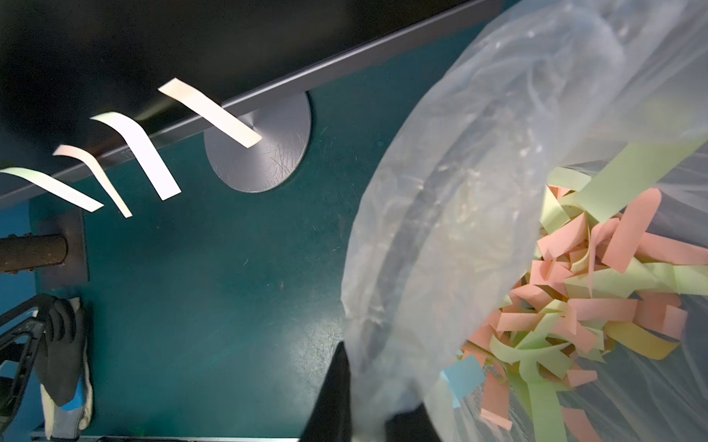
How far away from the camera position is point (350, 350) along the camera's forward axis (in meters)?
0.078

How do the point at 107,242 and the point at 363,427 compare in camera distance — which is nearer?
the point at 363,427

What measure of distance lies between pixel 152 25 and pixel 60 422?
2.451 ft

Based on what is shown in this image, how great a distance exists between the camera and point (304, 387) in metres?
0.407

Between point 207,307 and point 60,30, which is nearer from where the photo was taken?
point 60,30

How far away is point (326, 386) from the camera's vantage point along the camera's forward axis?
0.253 feet

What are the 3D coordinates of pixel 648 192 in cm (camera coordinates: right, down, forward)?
(19.8, -1.8, 17.0)

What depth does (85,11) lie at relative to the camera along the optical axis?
128 mm

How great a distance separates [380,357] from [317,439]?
0.90 inches

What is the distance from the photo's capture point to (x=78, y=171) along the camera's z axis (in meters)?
0.255

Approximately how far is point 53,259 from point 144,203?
23.1 cm

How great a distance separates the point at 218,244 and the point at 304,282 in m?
0.169

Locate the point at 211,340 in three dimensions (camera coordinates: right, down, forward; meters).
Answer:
(-0.246, 0.191, 0.456)

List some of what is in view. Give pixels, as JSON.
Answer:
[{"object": "plastic liner", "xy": [448, 194]}]

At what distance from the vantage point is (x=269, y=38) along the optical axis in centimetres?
15.7

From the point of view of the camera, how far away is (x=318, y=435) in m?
0.063

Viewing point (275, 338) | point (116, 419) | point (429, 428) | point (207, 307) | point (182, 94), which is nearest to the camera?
point (429, 428)

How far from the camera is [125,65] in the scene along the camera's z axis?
0.159m
